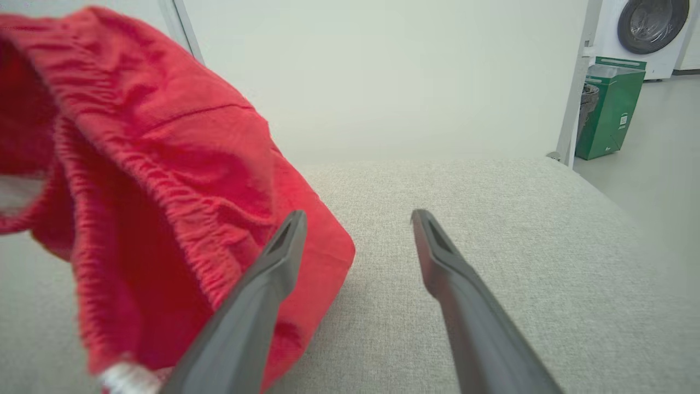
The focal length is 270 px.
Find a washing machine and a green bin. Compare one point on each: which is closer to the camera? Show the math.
Washing machine: at (642, 25), depth ≈ 192.6 cm
Green bin: at (616, 74), depth ≈ 96.9 cm
Depths: 96.9 < 192.6
Answer: green bin
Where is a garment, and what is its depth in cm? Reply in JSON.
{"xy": [173, 189], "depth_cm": 9.4}
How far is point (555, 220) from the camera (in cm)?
27.4
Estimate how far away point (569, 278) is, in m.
0.213
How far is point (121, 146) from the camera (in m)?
0.088
